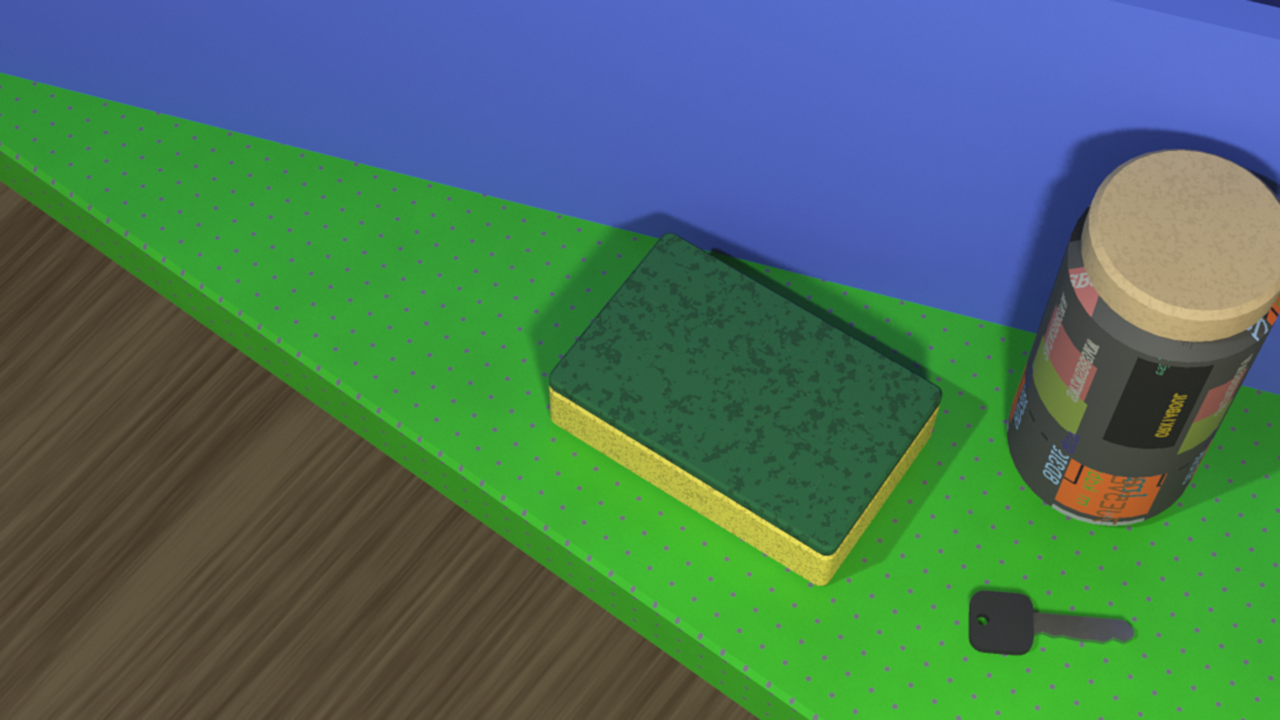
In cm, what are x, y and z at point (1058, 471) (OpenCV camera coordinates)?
(12.9, 3.4, 67.1)

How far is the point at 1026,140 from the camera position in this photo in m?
0.64

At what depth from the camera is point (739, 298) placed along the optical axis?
699mm

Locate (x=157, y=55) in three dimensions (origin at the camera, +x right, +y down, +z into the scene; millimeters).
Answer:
(-164, -103, 736)

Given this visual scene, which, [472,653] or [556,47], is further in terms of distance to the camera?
[472,653]

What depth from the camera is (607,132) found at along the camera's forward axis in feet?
2.30

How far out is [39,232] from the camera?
1691 mm

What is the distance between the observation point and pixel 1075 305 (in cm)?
60.9

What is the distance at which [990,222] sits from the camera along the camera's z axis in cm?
68.2

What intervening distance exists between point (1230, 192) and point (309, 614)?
40.95 inches

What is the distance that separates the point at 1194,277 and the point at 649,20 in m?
0.18

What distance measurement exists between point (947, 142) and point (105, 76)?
299 mm

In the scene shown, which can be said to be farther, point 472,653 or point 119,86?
point 472,653

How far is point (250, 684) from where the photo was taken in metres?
1.51

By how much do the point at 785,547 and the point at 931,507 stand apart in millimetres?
55

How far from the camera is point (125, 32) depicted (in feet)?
2.39

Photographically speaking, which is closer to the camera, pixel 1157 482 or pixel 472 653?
pixel 1157 482
